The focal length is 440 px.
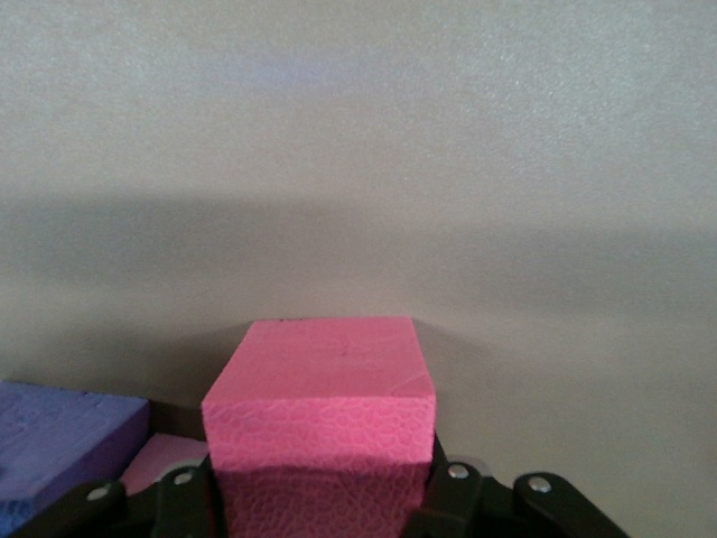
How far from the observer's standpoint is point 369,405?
0.350ft

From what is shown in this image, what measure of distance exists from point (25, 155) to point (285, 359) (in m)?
0.117

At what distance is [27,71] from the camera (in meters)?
0.143

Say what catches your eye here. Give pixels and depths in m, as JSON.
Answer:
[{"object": "pink block", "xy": [319, 415], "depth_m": 0.107}]

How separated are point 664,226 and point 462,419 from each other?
0.104 metres

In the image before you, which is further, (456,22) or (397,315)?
(397,315)

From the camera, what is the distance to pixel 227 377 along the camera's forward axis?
11.7cm

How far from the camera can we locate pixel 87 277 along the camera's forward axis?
0.159m

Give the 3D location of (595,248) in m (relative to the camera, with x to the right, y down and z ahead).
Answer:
(0.085, -0.008, 0.157)

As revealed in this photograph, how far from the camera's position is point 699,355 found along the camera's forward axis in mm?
167

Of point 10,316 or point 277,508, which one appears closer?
point 277,508

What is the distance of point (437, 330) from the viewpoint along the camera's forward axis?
16.4cm

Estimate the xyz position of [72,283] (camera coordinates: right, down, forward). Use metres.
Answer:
(-0.107, 0.005, 0.159)

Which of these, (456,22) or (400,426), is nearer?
(400,426)

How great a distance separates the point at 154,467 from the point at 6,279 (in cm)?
8.9

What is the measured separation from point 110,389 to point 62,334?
2.8cm

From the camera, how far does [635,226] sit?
15.5 centimetres

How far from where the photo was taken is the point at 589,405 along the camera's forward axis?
0.567 ft
